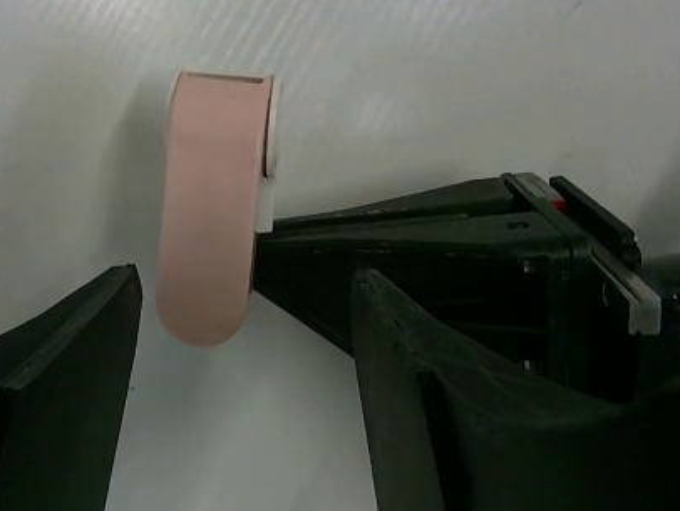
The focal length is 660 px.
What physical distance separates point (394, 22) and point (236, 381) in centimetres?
13.9

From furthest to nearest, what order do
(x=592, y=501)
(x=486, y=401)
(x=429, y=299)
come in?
1. (x=429, y=299)
2. (x=486, y=401)
3. (x=592, y=501)

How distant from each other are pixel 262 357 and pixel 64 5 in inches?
5.38

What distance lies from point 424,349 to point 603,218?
0.10 meters

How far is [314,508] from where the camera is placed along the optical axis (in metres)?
0.27

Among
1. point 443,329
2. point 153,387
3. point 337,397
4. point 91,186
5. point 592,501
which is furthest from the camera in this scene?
point 337,397

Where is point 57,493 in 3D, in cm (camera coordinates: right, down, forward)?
(-4.2, 3.5, 9.6)

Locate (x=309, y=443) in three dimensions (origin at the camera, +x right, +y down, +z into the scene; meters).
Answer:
(-0.013, 0.072, 0.261)

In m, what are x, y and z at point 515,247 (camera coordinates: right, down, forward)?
(0.041, -0.002, 0.162)

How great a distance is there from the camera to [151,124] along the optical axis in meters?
0.20

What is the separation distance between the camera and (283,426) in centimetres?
25.4

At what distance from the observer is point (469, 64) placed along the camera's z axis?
23.9cm

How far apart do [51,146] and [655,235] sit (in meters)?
0.25

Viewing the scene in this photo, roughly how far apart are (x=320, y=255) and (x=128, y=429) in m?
0.11

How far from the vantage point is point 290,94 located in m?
0.22

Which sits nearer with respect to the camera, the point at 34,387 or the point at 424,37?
the point at 34,387

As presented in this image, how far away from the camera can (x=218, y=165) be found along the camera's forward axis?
0.14 m

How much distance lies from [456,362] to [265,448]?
0.583 feet

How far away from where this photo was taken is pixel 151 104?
0.20 metres

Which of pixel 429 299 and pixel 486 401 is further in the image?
pixel 429 299

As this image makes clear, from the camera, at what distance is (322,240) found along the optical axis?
0.570 feet

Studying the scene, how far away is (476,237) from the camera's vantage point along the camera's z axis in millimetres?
167

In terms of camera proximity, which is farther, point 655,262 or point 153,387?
point 153,387
